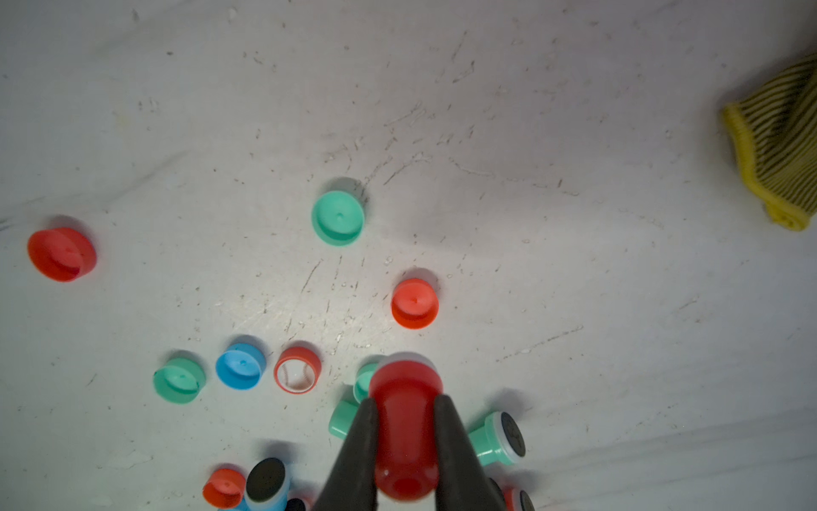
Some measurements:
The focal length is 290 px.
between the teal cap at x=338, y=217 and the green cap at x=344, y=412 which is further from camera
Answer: The green cap
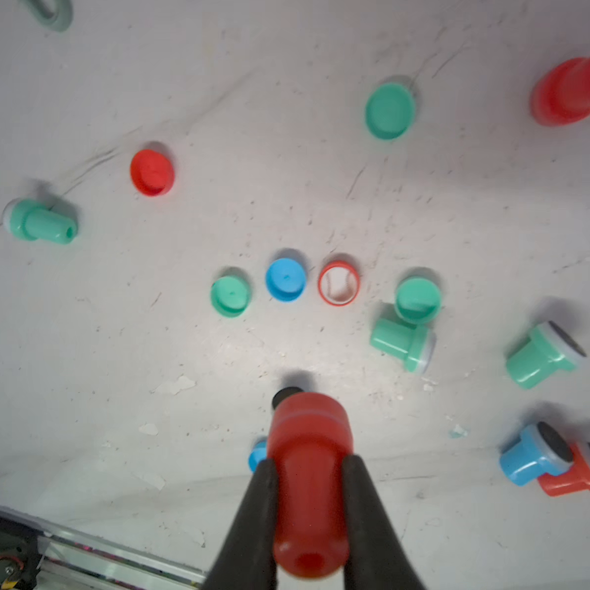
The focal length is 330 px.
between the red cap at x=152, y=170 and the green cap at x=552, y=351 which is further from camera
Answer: The red cap
